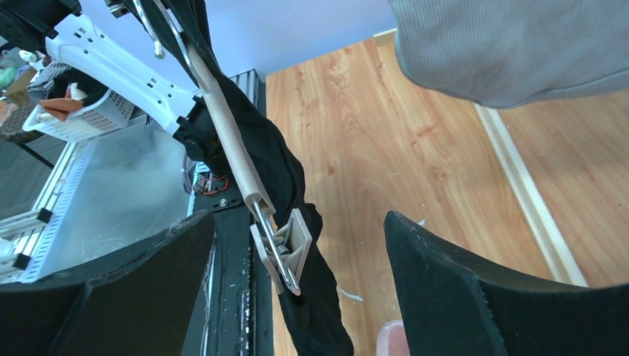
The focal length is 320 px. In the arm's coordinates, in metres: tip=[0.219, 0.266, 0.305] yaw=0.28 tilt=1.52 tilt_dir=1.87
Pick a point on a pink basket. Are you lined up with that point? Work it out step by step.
Pink basket: at (394, 331)
Where the gripper would land, going straight down: (304, 226)
Gap right in the picture ≈ 0.022 m
Gap up in the picture ≈ -0.010 m
Picture right, in the arm's axes = (cos(yaw), sin(yaw)) = (cos(0.28), sin(0.28)) = (0.961, 0.276)
Picture up, in the arm's axes = (-sin(yaw), cos(yaw)) = (-0.276, 0.961)
Move = gap right × picture right + gap up × picture up = 0.022 × (0.961, 0.276) + (-0.010) × (-0.276, 0.961) = (0.024, -0.004) m
Target = tip + move = (0.219, 0.266) + (0.024, -0.004) = (0.243, 0.262) m
Distance to move = √(0.024² + (-0.004)²) = 0.024 m
Lined up (within 0.02 m)? 0.024 ≥ 0.02, so no
